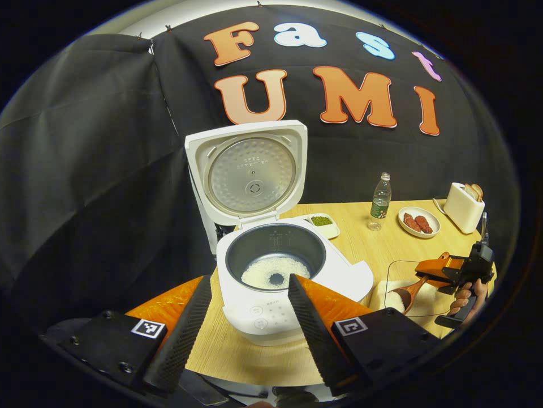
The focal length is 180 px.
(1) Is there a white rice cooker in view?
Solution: yes
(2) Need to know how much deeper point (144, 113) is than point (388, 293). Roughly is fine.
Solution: 253mm
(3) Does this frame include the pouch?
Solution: no
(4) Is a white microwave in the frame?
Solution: no
